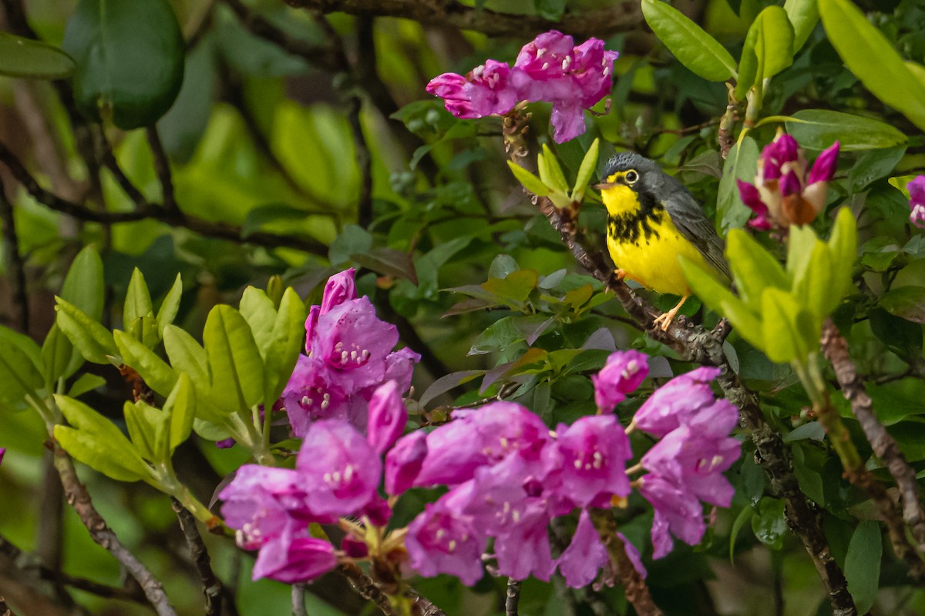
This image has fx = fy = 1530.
Which would be longer on a tape measure, the pink flower at pixel (788, 185) or the magenta flower cluster at pixel (563, 476)? Taking the pink flower at pixel (788, 185) and the magenta flower cluster at pixel (563, 476) at their real sizes, the bigger is the magenta flower cluster.
Does the magenta flower cluster at pixel (563, 476) or the pink rhododendron blossom at pixel (535, 82) sit farther from the camera? Of the pair the magenta flower cluster at pixel (563, 476) and the pink rhododendron blossom at pixel (535, 82), the one farther out is the pink rhododendron blossom.
What is the maximum extent of the pink rhododendron blossom at pixel (535, 82)? The longest visible dimension of the pink rhododendron blossom at pixel (535, 82) is 10.1 centimetres.
distance camera the green leaf at pixel (841, 130) The green leaf at pixel (841, 130) is at a depth of 82.1 centimetres.
